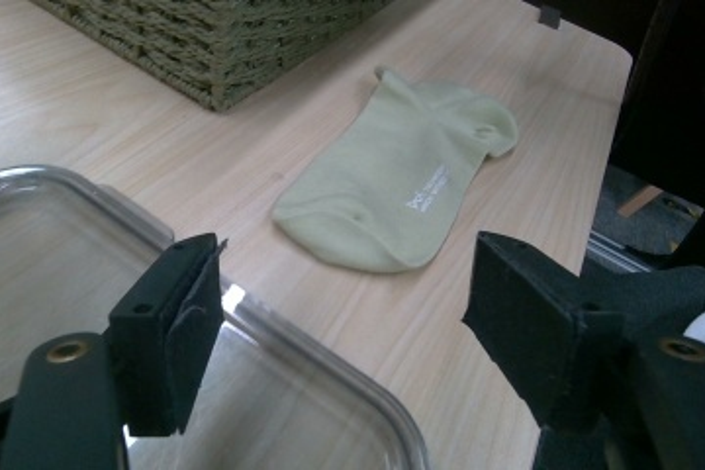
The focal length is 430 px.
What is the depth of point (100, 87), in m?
0.226
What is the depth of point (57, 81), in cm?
22.2
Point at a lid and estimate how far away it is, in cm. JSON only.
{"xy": [20, 255], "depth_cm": 15.9}
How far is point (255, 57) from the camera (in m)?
0.231
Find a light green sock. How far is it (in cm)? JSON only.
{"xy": [367, 210], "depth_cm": 20.7}
